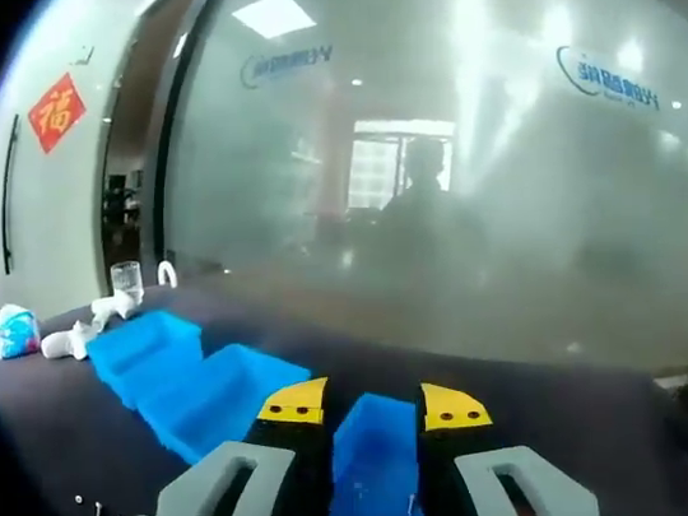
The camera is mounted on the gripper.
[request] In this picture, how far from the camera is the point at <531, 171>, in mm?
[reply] About 317 millimeters.
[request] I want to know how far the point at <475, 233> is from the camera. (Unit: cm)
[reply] I'd say 37.1 centimeters.
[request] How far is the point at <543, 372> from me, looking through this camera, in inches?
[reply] The point at <543, 372> sits about 12.5 inches away.
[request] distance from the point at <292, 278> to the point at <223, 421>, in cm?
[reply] Roughly 31.6 centimeters in a straight line.
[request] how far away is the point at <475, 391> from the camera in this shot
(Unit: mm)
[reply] 300 millimeters, roughly.
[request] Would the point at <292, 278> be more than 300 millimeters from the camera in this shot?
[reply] yes
